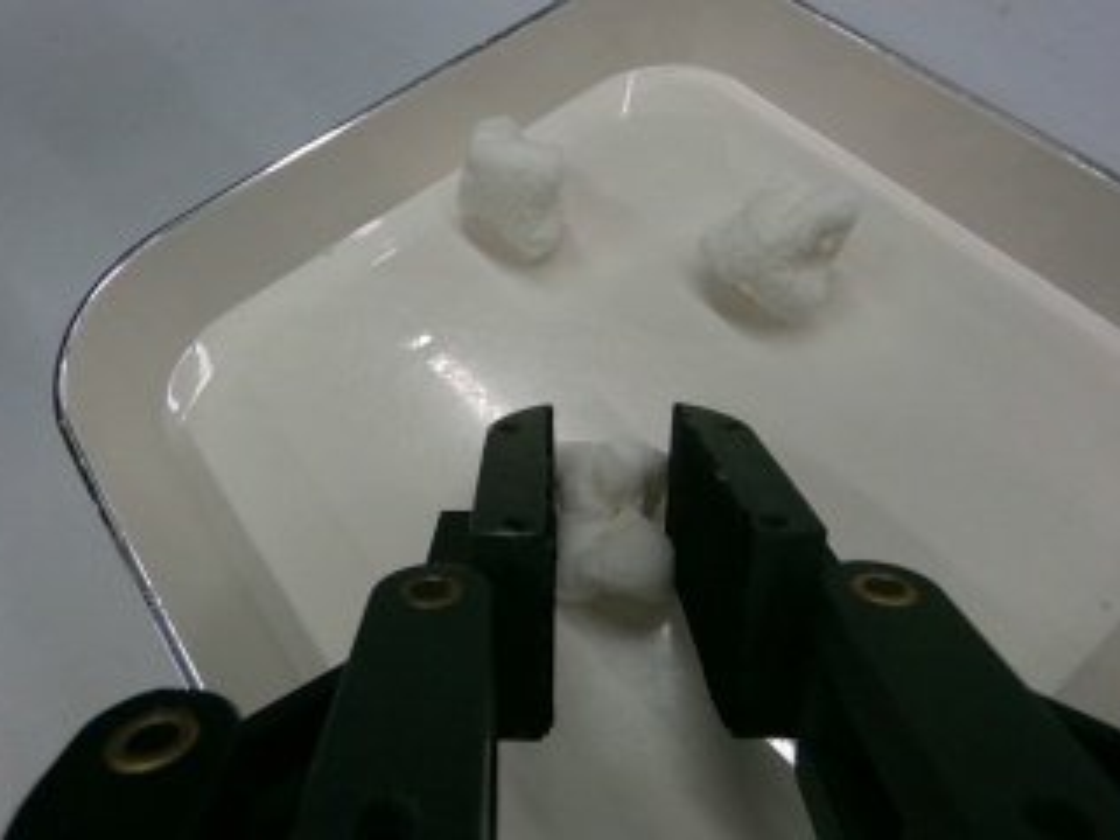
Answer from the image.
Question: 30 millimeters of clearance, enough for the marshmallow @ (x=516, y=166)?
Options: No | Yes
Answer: Yes

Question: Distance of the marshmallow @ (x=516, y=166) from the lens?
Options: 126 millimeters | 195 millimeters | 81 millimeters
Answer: 126 millimeters

